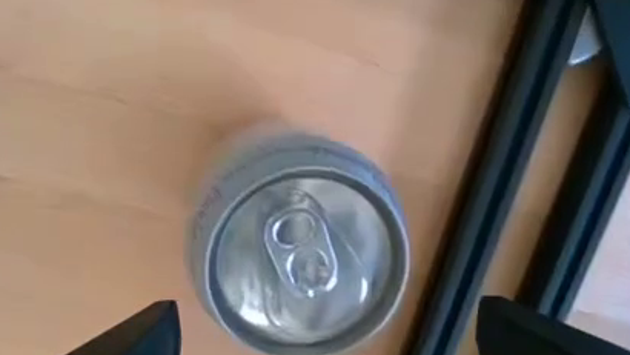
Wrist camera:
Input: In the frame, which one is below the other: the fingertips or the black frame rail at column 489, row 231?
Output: the fingertips
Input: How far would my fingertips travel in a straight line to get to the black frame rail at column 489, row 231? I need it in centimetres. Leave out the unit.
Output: 17.1
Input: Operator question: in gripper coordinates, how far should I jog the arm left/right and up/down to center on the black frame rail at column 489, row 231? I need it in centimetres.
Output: 9.4 to the right and 2.6 down
